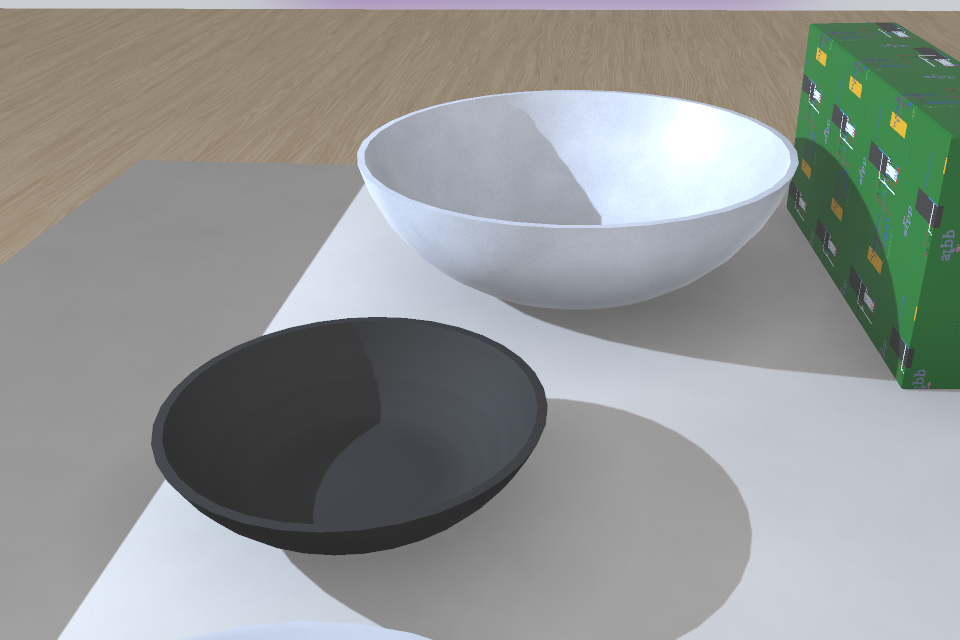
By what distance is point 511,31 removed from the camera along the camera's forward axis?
424.2cm

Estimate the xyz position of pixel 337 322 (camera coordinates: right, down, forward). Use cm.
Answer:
(-4.8, 0.1, 34.1)

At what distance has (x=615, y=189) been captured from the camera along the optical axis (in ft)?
1.603

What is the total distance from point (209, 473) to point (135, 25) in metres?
4.688

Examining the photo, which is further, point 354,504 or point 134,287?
point 134,287

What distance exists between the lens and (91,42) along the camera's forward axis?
422.5 cm

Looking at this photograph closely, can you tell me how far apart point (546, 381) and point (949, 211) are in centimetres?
14.3

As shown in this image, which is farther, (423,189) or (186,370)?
(423,189)

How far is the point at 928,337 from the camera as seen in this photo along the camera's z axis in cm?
34.1

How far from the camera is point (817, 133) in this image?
0.450 metres

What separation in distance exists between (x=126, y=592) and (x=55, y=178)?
8.776 feet

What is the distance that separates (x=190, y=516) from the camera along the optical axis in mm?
297

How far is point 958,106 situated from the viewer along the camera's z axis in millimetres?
337

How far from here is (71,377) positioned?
1.216 feet

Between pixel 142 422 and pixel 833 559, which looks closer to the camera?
pixel 833 559

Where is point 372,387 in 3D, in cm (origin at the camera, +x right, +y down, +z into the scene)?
(-3.6, 2.3, 33.8)

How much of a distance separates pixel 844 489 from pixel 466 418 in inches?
4.60
